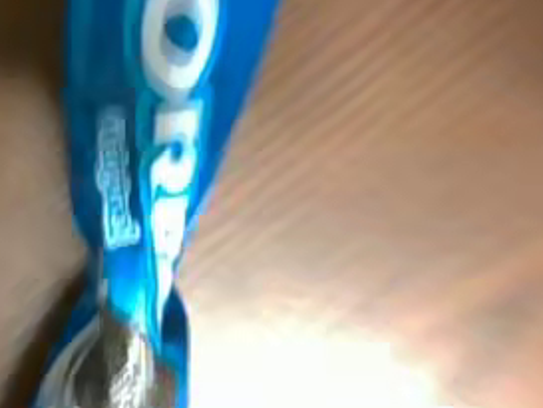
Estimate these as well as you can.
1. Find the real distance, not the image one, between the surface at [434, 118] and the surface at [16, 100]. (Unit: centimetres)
12.0 centimetres
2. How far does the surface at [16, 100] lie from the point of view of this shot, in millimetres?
168 millimetres
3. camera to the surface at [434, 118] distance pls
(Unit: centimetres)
20.4 centimetres
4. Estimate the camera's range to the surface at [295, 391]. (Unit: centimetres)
20.8 centimetres
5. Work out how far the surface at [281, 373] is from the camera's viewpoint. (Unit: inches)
8.1 inches
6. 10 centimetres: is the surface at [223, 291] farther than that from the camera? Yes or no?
Yes
